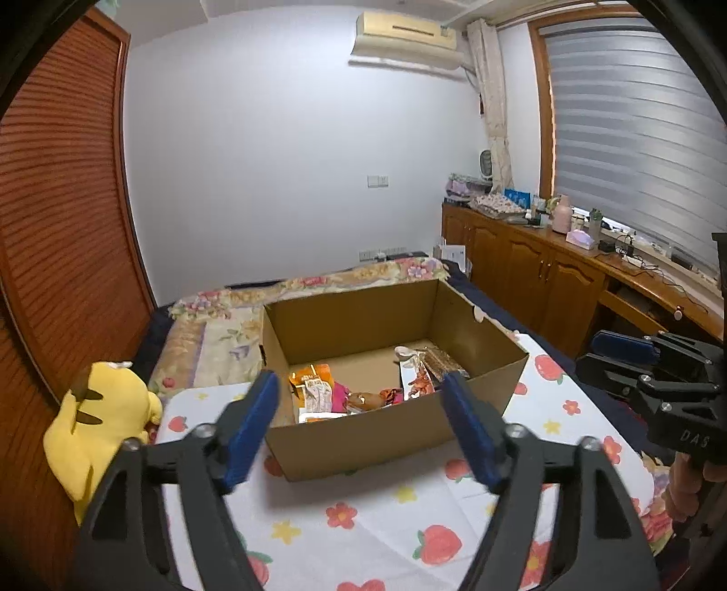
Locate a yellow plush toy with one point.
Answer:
(100, 418)

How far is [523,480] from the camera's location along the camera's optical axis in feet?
0.171

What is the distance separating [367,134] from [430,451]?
2095 mm

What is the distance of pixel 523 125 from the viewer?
1.531m

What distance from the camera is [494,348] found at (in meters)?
0.350

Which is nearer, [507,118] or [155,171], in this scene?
[155,171]

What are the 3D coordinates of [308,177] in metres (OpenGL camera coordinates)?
(-0.386, 0.901, -1.874)

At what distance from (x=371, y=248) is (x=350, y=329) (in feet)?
6.163

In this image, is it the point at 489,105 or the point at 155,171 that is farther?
the point at 489,105

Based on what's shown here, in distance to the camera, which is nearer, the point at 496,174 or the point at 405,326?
the point at 405,326

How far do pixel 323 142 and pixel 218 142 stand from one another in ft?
2.528

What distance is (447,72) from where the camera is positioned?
5.552 ft

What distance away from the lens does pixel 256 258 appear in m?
2.032

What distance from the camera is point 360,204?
2.084m

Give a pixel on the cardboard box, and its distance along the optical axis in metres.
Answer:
(386,437), 0.268 metres

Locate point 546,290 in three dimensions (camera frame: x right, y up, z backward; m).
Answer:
(1.064, 0.065, -1.348)

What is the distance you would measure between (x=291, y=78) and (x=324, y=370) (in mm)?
2029

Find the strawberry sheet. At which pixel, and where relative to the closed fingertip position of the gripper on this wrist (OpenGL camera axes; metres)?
(364, 523), offset (0.003, -0.205, -0.101)

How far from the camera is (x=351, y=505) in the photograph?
0.253 metres

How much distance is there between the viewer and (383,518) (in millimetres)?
237
